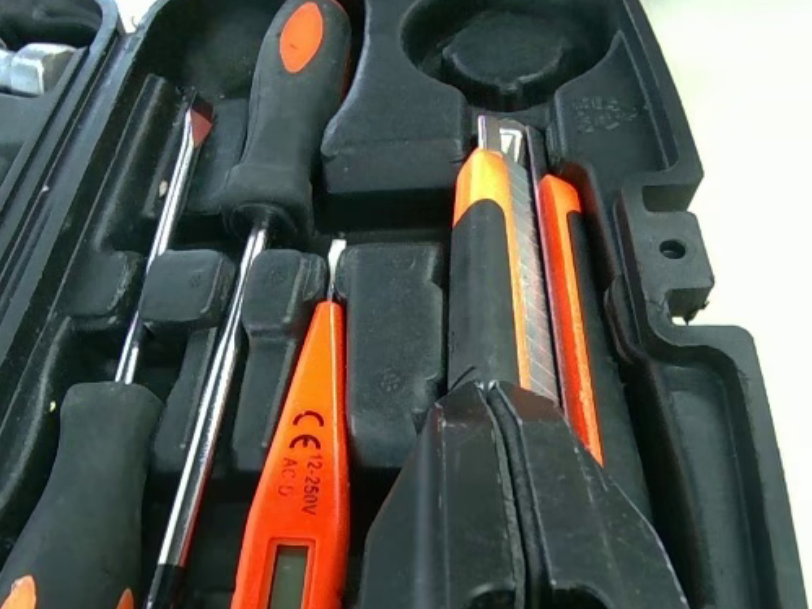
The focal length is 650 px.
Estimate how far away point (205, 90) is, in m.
0.195
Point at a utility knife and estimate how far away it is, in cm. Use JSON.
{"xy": [508, 274], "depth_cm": 12.6}
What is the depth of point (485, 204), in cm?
13.6
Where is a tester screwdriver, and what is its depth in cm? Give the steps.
Location: (285, 583)
Edge pixels: (254, 497), (349, 512)
Apparent span = √((349 − 254)² + (512 − 497)²) = 96 px
True span ≈ 1.7 cm
Depth = focal length × true span / apparent span = 650 × 1.7 / 96 = 11.5 cm
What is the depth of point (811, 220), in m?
0.171
